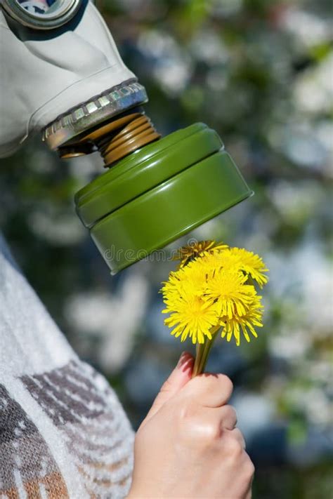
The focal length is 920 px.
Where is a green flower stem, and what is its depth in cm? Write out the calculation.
Pixel: (204, 353)
Edges: (192, 377), (216, 325)
Apparent size = √((216 - 192)² + (377 - 325)²) = 57 px
Physical size ≈ 3.9 cm
Depth = focal length · physical size / apparent size = 920 · 3.9 / 57 = 62.9 cm
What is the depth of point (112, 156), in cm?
63.8
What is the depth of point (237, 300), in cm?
59.4
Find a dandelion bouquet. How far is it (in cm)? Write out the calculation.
Pixel: (214, 295)
Edges: (193, 374), (231, 248)
Apparent size = √((231 - 193)² + (374 - 248)²) = 132 px
Physical size ≈ 8.6 cm
Depth = focal length · physical size / apparent size = 920 · 8.6 / 132 = 59.9 cm
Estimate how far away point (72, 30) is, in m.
0.641
